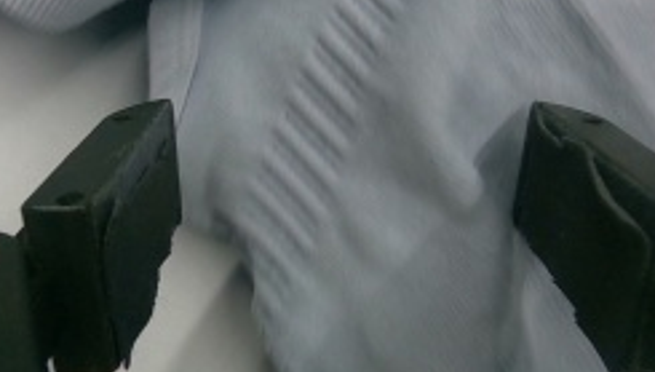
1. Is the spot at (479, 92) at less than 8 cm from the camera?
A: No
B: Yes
A
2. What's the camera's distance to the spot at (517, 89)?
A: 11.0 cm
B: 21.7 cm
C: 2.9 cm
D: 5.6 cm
A
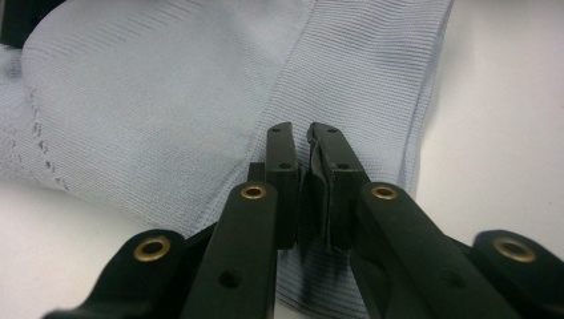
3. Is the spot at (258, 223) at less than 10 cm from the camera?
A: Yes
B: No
A
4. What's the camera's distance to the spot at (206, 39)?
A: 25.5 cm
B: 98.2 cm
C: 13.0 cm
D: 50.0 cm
C
